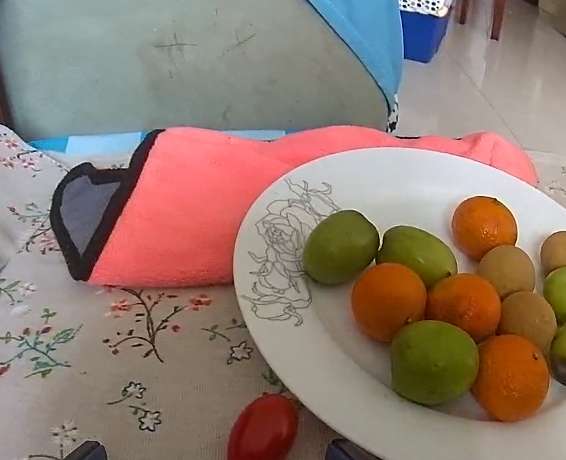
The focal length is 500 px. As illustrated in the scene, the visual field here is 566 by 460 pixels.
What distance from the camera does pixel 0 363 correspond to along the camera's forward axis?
0.606ft

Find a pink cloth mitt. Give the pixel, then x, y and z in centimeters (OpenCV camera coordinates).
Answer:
(194, 216), at (-4.3, -0.7, 23.9)

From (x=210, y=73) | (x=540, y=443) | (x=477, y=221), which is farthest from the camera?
(x=210, y=73)

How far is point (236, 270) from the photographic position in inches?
7.99

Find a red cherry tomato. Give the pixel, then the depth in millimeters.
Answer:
(264, 436), 147 millimeters

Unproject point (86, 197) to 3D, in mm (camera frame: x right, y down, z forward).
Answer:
(-108, -21, 263)

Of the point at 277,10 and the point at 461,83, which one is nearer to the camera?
the point at 277,10

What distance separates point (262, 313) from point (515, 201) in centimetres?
17.3

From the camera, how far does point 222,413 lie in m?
0.17

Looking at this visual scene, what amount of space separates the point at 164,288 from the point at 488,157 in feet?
0.69

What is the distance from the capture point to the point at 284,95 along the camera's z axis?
0.38 m

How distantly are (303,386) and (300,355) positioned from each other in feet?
0.05

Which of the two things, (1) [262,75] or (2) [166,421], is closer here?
(2) [166,421]

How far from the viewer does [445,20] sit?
1.66m

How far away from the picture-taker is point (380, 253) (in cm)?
20.8

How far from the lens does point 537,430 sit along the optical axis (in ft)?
0.52

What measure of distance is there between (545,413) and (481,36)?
8.267ft

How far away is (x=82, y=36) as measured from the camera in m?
0.34

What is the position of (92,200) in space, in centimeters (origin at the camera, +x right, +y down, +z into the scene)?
(-10.2, -1.9, 25.7)

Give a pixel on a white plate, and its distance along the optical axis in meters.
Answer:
[274, 296], 0.197 meters
